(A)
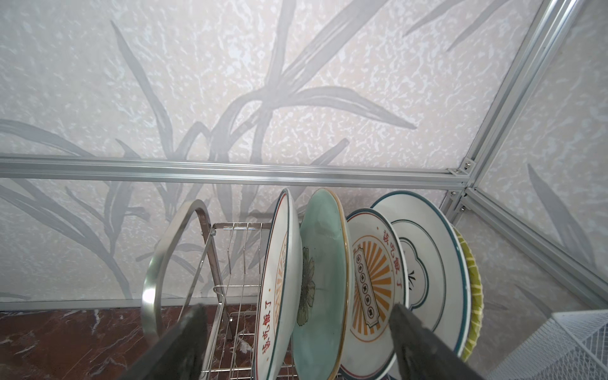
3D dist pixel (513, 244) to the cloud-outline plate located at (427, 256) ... 29 cm
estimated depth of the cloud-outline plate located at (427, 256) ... 23 cm
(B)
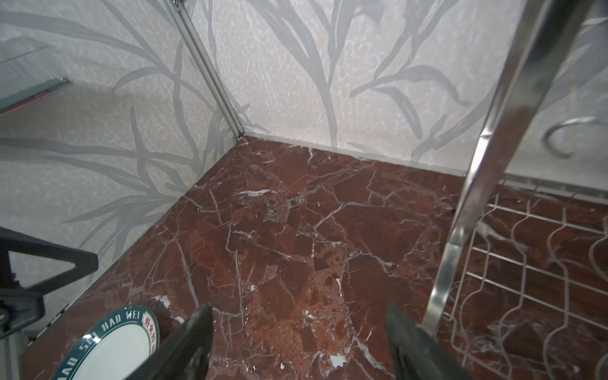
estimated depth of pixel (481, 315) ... 28 cm
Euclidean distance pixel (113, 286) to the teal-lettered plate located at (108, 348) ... 14 cm
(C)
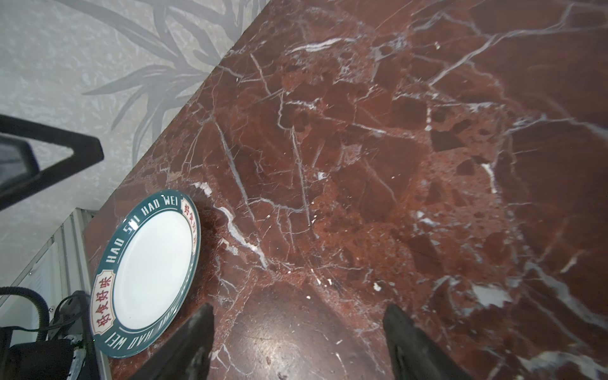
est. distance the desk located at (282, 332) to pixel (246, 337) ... 4 cm
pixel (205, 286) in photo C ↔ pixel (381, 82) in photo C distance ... 32 cm
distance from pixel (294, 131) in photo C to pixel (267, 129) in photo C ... 5 cm
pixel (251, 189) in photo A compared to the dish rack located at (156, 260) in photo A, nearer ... The dish rack located at (156, 260) in photo A
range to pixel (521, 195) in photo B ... 36 cm
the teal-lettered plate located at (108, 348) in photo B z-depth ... 38 cm
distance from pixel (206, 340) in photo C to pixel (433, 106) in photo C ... 27 cm
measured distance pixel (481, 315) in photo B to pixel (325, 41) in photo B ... 49 cm
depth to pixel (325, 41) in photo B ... 43 cm
